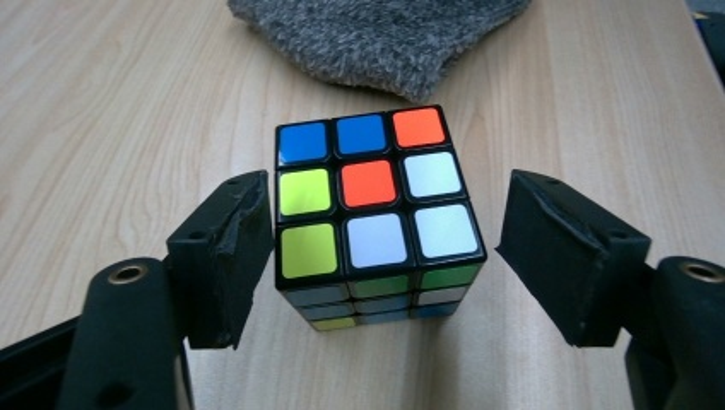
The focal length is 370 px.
<question>Depth of the scrambled multicoloured plastic puzzle cube from the viewer? Reply in plain English.</question>
<answer>Seen from the camera, the scrambled multicoloured plastic puzzle cube lies at a depth of 9.6 cm.</answer>
<question>Could a parallel gripper set to 2 cm close around the scrambled multicoloured plastic puzzle cube?</question>
<answer>no</answer>
